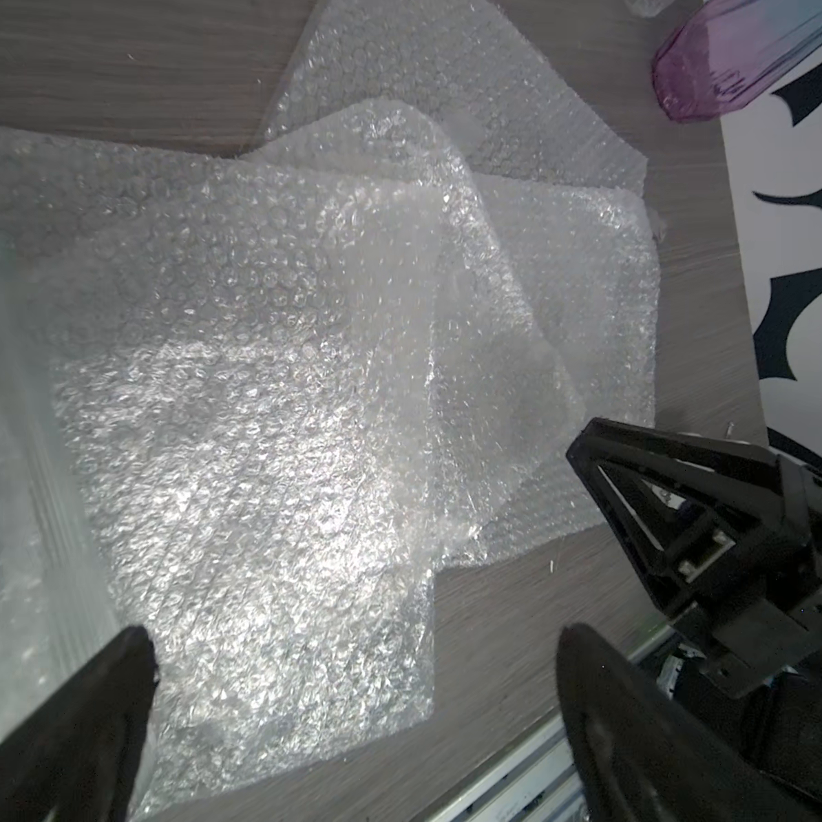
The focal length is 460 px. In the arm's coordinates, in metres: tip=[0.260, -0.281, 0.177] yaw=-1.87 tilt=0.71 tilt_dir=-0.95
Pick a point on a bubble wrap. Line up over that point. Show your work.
Bubble wrap: at (434, 51)
Spot straight below the gripper: (207, 525)
Gap right in the picture ≈ 0.140 m
Gap up in the picture ≈ 0.279 m
Picture right, in the arm's axes = (cos(yaw), sin(yaw)) = (cos(-1.87), sin(-1.87)) = (-0.295, -0.956)
Picture up, in the arm's axes = (-sin(yaw), cos(yaw)) = (0.956, -0.295)
Move = gap right × picture right + gap up × picture up = 0.140 × (-0.295, -0.956) + 0.279 × (0.956, -0.295) = (0.225, -0.216) m
Target = tip + move = (0.260, -0.281) + (0.225, -0.216) = (0.485, -0.497) m
Distance to move = √(0.225² + (-0.216)²) = 0.312 m
Lined up before the move (within 0.02 m)? 0.312 ≥ 0.02, so no
